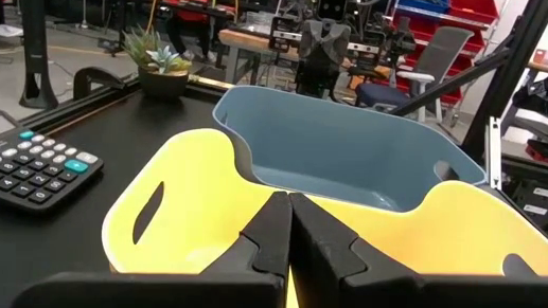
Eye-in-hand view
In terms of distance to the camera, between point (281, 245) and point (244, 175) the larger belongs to point (244, 175).
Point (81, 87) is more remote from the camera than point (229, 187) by 382 mm.
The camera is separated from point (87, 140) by 495 mm.
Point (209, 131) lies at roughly 282 mm from the camera.
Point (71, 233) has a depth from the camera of 325 mm.
